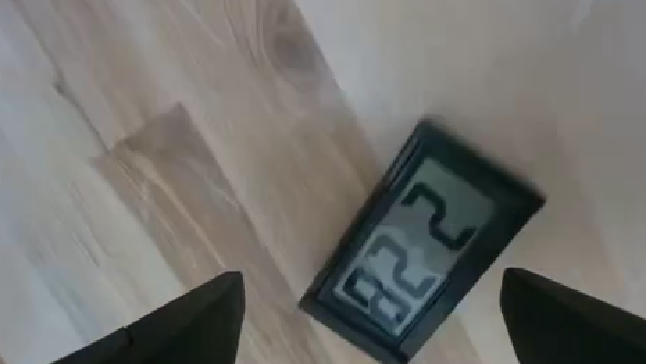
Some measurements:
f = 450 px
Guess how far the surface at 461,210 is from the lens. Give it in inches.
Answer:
Looks like 4.8 inches.
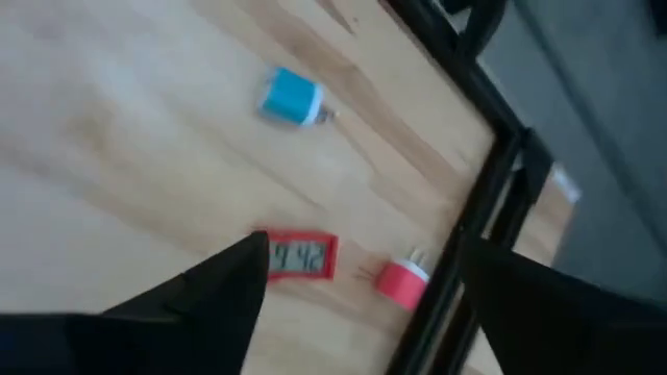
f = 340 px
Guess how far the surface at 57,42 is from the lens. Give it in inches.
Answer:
Looks like 7.0 inches.
